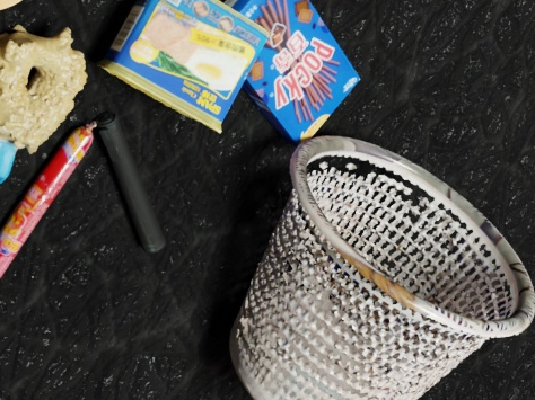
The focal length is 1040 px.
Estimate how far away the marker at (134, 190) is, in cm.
80.7
